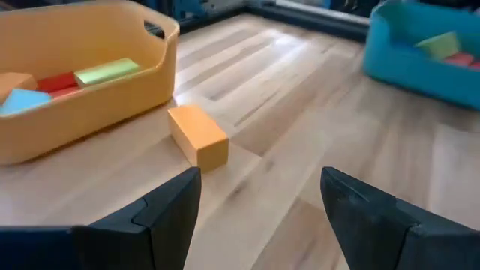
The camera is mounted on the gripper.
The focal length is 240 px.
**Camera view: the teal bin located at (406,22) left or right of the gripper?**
right

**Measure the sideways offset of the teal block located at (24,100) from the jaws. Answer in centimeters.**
left: 19.9

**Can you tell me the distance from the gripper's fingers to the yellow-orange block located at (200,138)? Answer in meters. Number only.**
0.095

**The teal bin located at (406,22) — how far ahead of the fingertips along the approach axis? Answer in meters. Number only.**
0.334

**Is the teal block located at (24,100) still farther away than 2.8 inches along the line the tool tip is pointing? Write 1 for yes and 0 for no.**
1

